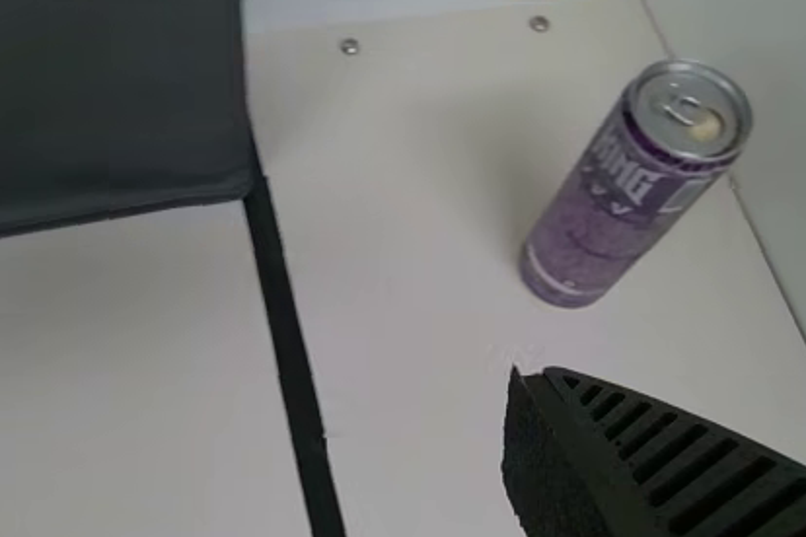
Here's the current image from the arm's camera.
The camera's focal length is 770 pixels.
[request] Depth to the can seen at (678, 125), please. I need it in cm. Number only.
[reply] 33.0
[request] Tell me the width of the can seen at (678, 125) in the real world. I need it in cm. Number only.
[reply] 5.4
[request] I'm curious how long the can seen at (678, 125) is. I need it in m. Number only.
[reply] 0.154
